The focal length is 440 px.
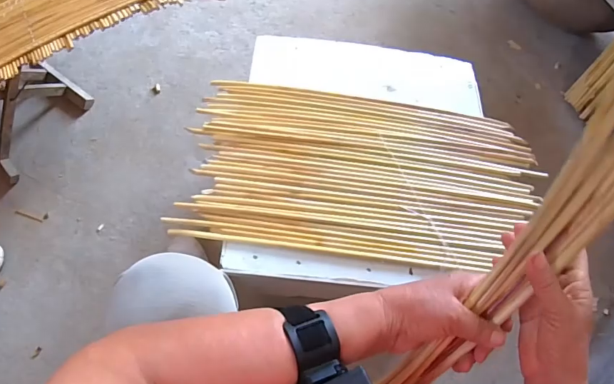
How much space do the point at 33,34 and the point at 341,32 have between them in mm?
740

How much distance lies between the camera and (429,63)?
2.533ft

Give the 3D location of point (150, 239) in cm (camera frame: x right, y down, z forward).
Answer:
(-31.3, 9.3, 83.9)

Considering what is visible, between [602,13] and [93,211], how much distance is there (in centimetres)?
144.1

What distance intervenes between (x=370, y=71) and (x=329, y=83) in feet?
0.277

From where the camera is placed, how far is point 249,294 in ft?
2.858

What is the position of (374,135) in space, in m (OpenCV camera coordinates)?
(0.105, -0.089, 0.675)

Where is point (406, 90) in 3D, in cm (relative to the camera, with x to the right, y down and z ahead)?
(17.3, -17.4, 73.0)

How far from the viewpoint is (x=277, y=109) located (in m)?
0.676

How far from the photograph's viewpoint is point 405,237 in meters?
0.618

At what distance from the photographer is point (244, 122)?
0.659 meters

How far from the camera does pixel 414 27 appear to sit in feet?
3.728

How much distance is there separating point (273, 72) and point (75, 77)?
1.955 ft

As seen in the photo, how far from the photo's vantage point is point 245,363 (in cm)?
28.2

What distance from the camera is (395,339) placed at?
0.333 metres

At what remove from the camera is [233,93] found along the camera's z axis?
2.245 ft
